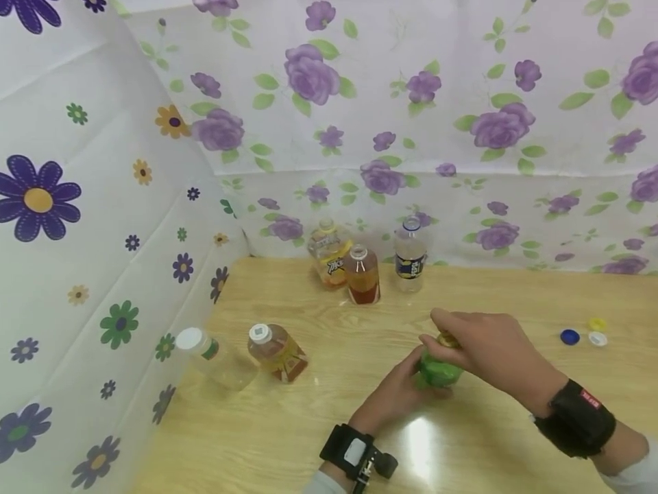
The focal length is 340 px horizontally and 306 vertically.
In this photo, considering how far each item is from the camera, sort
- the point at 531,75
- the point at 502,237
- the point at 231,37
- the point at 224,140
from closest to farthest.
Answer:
1. the point at 531,75
2. the point at 231,37
3. the point at 224,140
4. the point at 502,237

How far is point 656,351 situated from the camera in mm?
553

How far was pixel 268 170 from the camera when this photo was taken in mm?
624

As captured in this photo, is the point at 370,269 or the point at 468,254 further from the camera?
the point at 468,254

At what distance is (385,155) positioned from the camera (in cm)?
57.1

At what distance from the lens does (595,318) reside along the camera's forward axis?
61.5cm

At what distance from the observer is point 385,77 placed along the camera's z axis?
46.9 centimetres

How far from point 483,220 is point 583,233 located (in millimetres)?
190

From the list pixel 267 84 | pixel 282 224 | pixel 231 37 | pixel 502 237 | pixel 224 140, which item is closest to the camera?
pixel 231 37

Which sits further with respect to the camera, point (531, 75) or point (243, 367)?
point (243, 367)

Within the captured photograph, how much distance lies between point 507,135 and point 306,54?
0.322 meters

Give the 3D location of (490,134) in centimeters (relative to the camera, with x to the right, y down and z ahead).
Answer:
(24.8, -19.2, 49.5)

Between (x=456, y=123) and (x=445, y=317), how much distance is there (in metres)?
0.325

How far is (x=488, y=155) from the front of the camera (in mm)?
527

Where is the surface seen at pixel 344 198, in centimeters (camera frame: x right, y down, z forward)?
(3.1, -10.6, 66.7)

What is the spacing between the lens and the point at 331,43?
0.453 meters

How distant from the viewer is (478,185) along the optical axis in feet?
1.903

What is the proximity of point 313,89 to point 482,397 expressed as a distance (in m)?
0.584

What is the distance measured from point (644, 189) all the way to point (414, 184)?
0.382 m

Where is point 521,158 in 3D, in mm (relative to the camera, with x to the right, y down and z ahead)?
(312, -160, 516)

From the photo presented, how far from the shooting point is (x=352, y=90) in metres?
0.498

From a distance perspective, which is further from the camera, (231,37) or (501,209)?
(501,209)

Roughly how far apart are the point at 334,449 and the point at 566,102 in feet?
2.028
